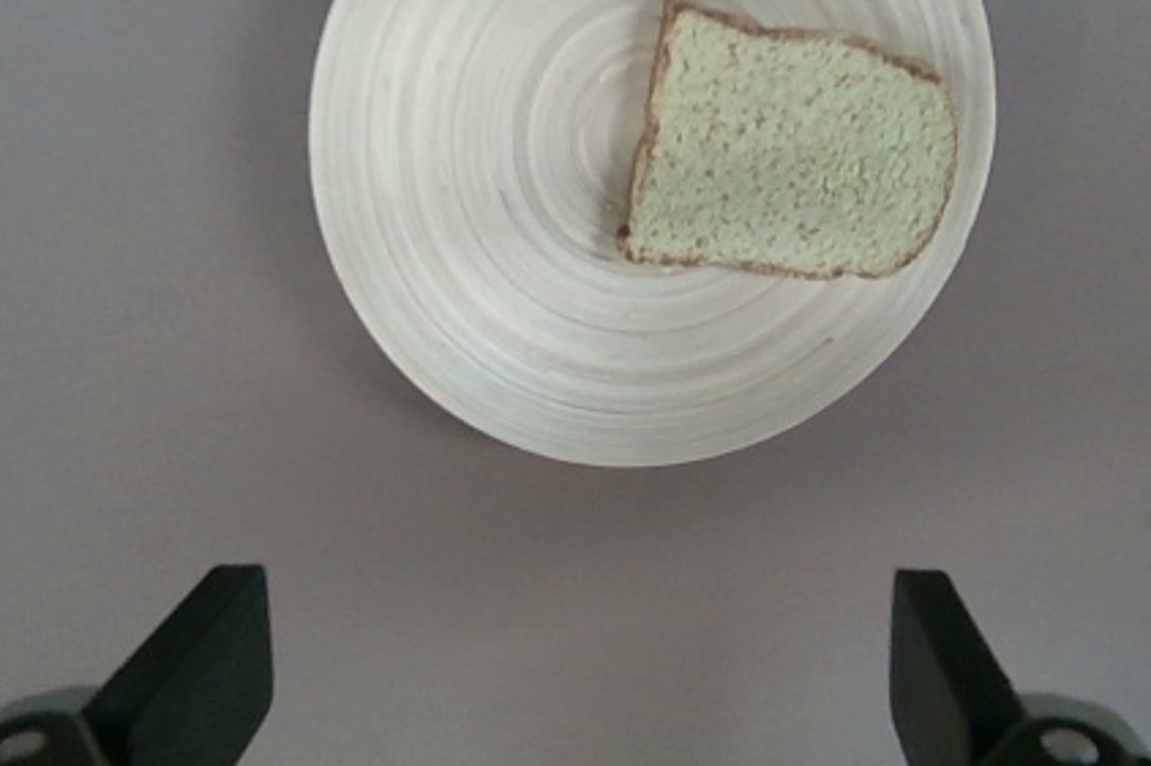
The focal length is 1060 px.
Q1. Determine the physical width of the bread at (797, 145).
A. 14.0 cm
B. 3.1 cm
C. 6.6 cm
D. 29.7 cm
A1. A

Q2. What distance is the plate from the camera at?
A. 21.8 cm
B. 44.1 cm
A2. B

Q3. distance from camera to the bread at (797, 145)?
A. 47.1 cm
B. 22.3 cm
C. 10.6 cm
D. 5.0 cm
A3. A

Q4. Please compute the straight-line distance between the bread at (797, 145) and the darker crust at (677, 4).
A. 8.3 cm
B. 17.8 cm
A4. A

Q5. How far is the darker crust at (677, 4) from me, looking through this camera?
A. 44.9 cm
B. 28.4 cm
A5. A

